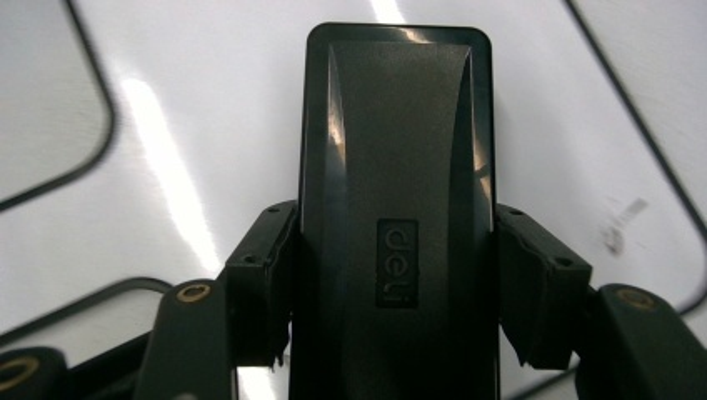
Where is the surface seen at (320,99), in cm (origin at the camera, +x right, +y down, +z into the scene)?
(-0.7, -2.3, 8.2)

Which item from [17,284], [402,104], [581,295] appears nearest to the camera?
[581,295]

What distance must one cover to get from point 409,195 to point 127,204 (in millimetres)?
93

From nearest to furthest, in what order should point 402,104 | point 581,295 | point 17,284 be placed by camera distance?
point 581,295
point 402,104
point 17,284

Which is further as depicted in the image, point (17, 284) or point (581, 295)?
point (17, 284)

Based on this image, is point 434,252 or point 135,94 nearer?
point 434,252

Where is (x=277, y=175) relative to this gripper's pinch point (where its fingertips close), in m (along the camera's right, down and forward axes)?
(-0.033, -0.014, 0.006)

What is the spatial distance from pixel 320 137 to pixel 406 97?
2.1 centimetres

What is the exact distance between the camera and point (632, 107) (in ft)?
0.414

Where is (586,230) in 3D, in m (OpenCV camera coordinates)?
(0.076, 0.010, 0.118)

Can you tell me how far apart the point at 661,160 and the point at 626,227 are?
0.028 meters

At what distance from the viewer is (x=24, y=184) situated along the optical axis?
0.118m

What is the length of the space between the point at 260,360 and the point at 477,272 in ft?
0.150

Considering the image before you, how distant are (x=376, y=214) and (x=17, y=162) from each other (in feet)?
0.410

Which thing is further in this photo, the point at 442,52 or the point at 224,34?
the point at 224,34

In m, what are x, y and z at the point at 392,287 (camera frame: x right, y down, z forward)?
(0.008, 0.018, 0.075)

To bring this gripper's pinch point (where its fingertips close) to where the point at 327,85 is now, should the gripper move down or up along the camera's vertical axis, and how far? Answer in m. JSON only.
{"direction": "up", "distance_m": 0.033}

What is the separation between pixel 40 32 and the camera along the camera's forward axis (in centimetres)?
12.7

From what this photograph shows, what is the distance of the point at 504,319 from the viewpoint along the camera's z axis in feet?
0.241

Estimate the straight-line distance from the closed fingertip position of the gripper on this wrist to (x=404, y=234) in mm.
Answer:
36

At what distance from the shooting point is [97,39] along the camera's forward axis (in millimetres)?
125

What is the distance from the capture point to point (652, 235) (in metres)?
0.118

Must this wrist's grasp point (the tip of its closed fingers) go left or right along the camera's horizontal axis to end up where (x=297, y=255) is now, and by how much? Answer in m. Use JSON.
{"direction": "left", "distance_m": 0.021}

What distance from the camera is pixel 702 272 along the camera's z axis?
0.385 ft

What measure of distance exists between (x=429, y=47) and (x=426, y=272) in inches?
2.00

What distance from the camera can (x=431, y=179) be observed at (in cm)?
7.9

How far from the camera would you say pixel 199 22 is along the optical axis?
126mm
